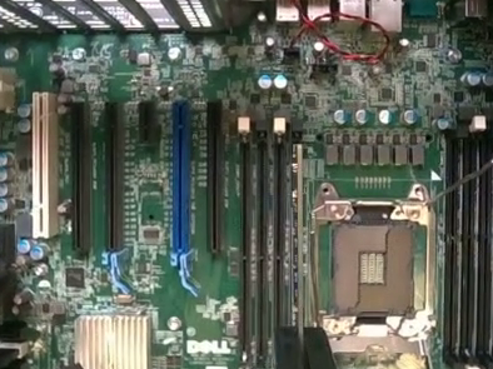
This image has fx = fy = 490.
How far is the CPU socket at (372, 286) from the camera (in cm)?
29.4
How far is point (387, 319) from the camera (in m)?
0.300
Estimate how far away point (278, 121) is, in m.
0.282
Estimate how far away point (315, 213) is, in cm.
30.0
